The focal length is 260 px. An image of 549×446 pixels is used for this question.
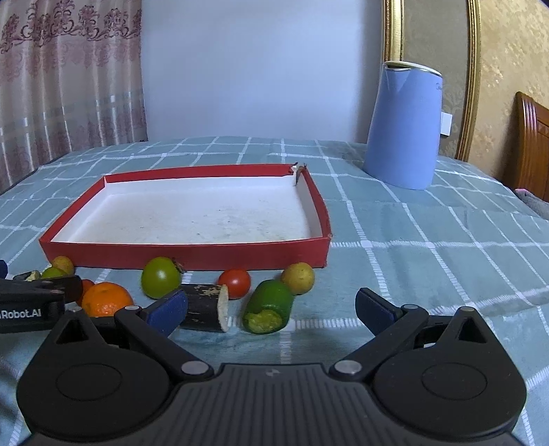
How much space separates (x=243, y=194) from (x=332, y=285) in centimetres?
19.5

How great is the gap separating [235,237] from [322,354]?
0.518 ft

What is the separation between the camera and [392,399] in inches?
1.64

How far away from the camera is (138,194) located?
0.363 meters

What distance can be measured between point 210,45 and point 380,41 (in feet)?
2.465

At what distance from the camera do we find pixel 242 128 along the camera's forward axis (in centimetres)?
116.2

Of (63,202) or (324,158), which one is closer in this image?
(63,202)

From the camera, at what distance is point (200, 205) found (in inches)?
13.14

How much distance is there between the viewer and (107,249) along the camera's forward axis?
208 millimetres

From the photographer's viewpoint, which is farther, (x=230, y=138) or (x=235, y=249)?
(x=230, y=138)

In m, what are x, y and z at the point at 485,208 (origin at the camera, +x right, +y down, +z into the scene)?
(0.400, -0.030, 0.375)

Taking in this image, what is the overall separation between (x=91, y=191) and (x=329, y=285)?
0.345m

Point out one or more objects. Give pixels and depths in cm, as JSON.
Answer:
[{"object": "cut green fruit", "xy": [270, 307], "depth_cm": 16.5}, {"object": "red tomato", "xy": [237, 282], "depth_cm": 19.7}, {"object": "yellow fruit", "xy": [298, 278], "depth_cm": 19.9}, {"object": "blue jug", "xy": [404, 125], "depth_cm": 38.9}]

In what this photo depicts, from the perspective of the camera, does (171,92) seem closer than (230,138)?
No

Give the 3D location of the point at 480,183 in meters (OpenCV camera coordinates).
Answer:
(0.521, -0.103, 0.503)

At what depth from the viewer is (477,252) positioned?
0.261 metres

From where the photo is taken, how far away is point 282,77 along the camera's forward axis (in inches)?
39.34

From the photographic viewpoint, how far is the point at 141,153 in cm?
56.6
